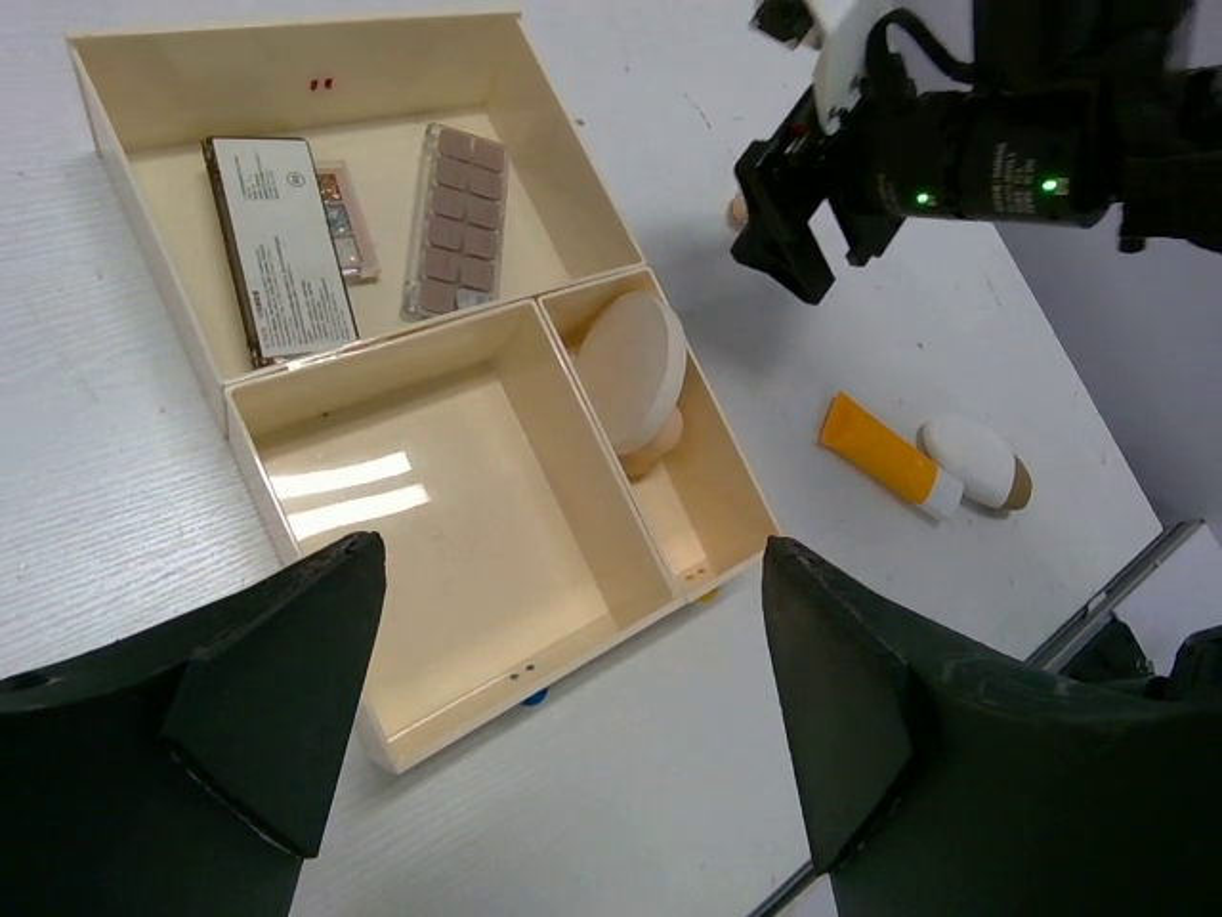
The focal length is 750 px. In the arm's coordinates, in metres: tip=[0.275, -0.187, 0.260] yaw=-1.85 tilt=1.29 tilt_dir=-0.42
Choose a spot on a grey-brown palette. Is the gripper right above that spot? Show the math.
Grey-brown palette: at (464, 172)
Spot straight below the gripper: (364, 669)
Gap right in the picture ≈ 0.021 m
Gap up in the picture ≈ 0.285 m
Picture right, in the arm's axes = (cos(yaw), sin(yaw)) = (cos(-1.85), sin(-1.85)) = (-0.276, -0.961)
Picture up, in the arm's axes = (-sin(yaw), cos(yaw)) = (0.961, -0.276)
Move = gap right × picture right + gap up × picture up = 0.021 × (-0.276, -0.961) + 0.285 × (0.961, -0.276) = (0.268, -0.099) m
New position = tip + move = (0.275, -0.187) + (0.268, -0.099) = (0.543, -0.286) m
Distance to move = √(0.268² + (-0.099)²) = 0.286 m
Lined up (within 0.02 m)? 0.286 ≥ 0.02, so no
